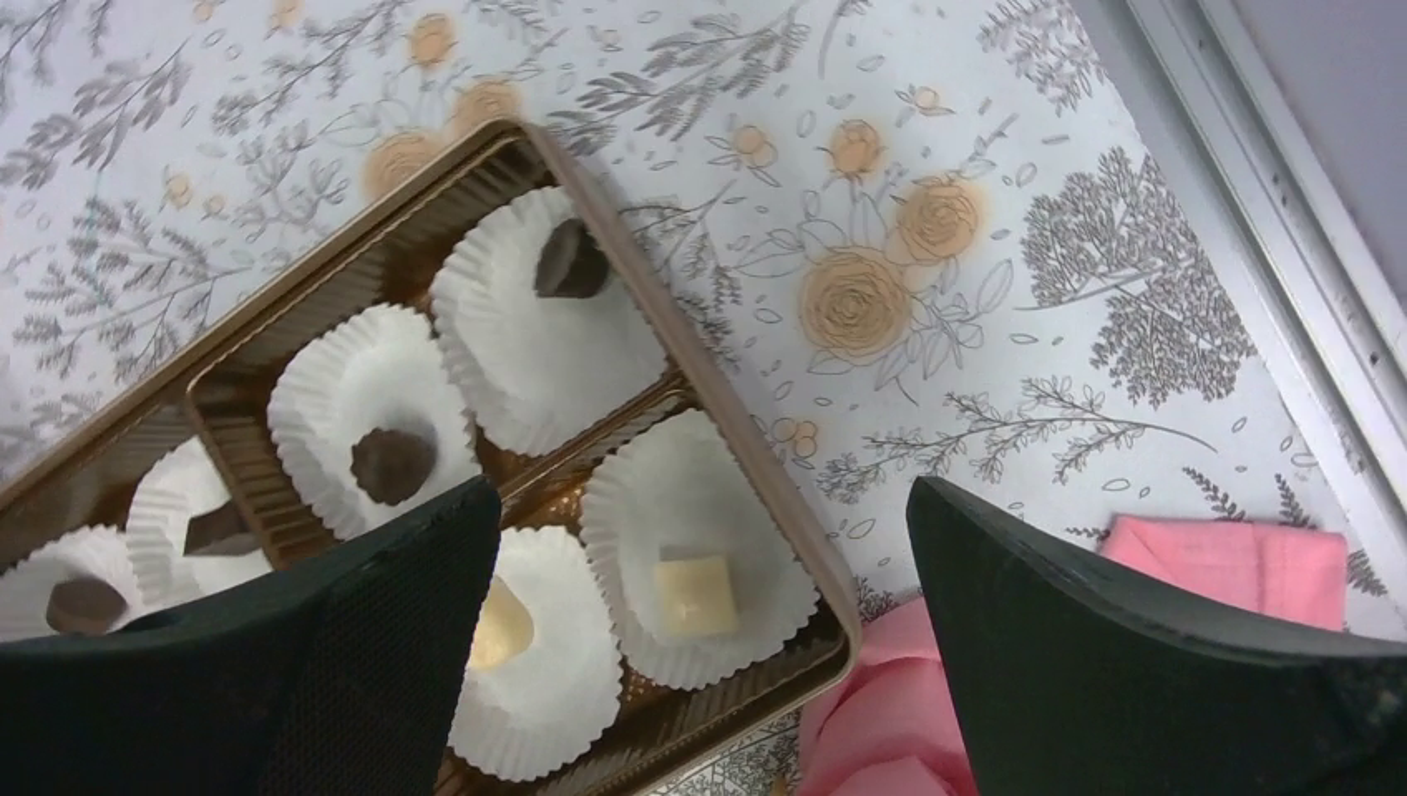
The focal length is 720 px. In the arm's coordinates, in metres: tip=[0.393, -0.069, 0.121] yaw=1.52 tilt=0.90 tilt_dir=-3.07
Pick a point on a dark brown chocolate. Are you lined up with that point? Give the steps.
Dark brown chocolate: pixel (85, 601)
Going straight down, the gripper lands at: (749, 466)
Error right in the picture ≈ -0.278 m
Error up in the picture ≈ -0.058 m
Picture right, in the arm's axes = (cos(yaw), sin(yaw)) = (cos(1.52), sin(1.52)) = (0.051, 0.999)
Picture up, in the arm's axes = (-sin(yaw), cos(yaw)) = (-0.999, 0.051)
Move = error right * picture right + error up * picture up = -0.278 * (0.051, 0.999) + (-0.058) * (-0.999, 0.051) = (0.044, -0.281) m
Target = tip + move = (0.393, -0.069) + (0.044, -0.281) = (0.437, -0.350) m
Distance to move = sqrt(0.044^2 + (-0.281)^2) = 0.284 m
Lined up (within 0.02 m)? 0.284 >= 0.02, so no
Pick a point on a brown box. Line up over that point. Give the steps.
Brown box: pixel (374, 266)
Going straight down, the gripper lands at: (749, 466)
Error right in the picture ≈ -0.131 m
Error up in the picture ≈ 0.069 m
Picture right, in the arm's axes = (cos(yaw), sin(yaw)) = (cos(1.52), sin(1.52)) = (0.051, 0.999)
Picture up, in the arm's axes = (-sin(yaw), cos(yaw)) = (-0.999, 0.051)
Move = error right * picture right + error up * picture up = -0.131 * (0.051, 0.999) + 0.069 * (-0.999, 0.051) = (-0.076, -0.127) m
Target = tip + move = (0.393, -0.069) + (-0.076, -0.127) = (0.317, -0.196) m
Distance to move = sqrt((-0.076)^2 + (-0.127)^2) = 0.148 m
Already lined up (within 0.02 m)? 0.148 >= 0.02, so no
